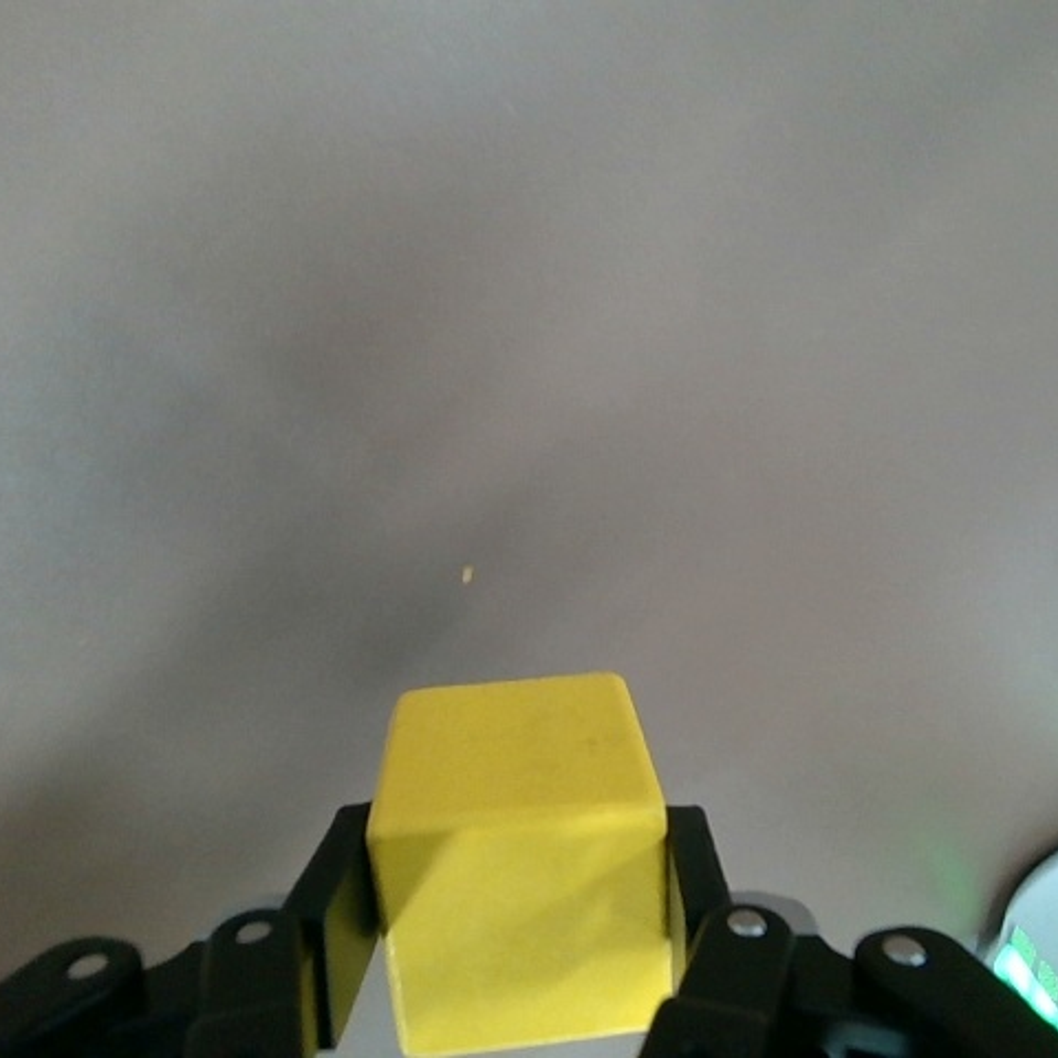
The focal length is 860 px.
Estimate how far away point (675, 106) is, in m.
0.31
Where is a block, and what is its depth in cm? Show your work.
Position in the image: (516, 827)
Opposite edges: (376, 877), (663, 851)
Span in pixels = sqrt((663 - 376)^2 + (877 - 851)^2) = 288 px
Actual span: about 4.8 cm
Depth = focal length * actual span / span in pixels = 860 * 4.8 / 288 = 14.3 cm
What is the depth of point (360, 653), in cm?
40.7
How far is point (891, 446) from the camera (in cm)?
39.6
